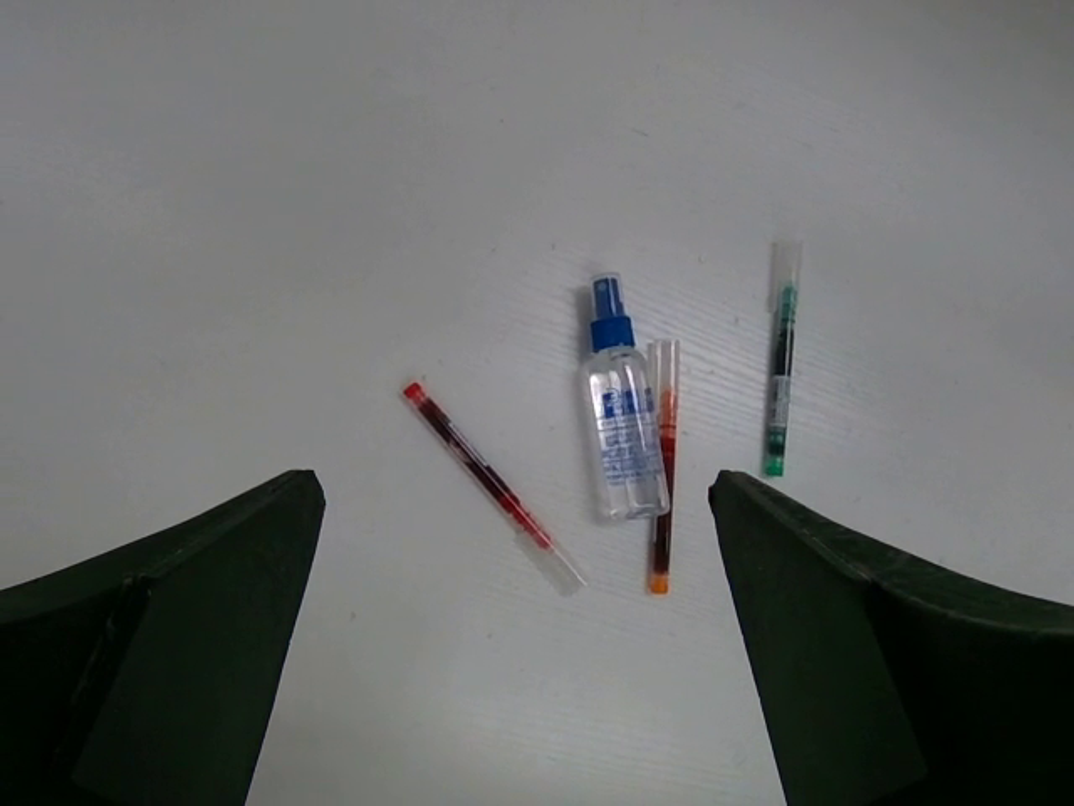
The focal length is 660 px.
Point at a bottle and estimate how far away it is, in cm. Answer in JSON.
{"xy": [631, 486], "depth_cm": 33.8}
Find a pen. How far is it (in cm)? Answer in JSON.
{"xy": [554, 561], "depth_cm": 35.5}
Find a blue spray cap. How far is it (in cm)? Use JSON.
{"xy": [609, 331], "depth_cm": 34.6}
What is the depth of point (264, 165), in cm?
34.0
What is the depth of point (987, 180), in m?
0.42
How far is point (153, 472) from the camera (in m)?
0.32
